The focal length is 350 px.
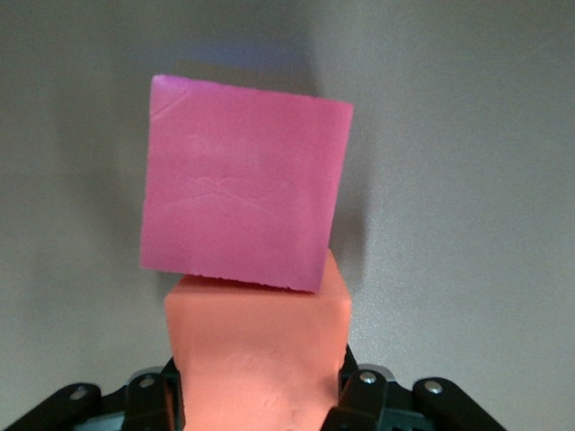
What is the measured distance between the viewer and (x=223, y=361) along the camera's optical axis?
0.111 metres

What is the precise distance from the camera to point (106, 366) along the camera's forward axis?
0.183 m

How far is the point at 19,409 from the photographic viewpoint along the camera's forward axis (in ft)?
0.611

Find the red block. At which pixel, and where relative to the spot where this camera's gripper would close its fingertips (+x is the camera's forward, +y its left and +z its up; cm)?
[243,192], offset (-5.9, 0.3, 6.7)

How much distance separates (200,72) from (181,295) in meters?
0.101

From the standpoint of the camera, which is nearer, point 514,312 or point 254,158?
point 254,158

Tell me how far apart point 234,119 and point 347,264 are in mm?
97

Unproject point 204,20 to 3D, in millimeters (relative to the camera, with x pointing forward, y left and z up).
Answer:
(151, 37, 86)

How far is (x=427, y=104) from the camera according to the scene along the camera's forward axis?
157 mm

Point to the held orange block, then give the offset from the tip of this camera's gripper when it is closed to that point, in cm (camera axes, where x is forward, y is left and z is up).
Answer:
[256, 345], offset (-5.4, 0.0, 1.9)

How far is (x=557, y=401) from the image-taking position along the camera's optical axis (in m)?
0.185

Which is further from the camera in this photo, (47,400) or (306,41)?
(306,41)

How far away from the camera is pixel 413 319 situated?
176 mm

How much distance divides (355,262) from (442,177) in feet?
0.189

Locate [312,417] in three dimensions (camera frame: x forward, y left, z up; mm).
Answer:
(115, -8, -67)

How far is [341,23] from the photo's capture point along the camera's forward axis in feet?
0.496

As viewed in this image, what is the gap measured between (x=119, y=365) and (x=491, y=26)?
24.3 cm

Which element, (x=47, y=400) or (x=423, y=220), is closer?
(x=47, y=400)

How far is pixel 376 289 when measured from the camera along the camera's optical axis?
0.569ft
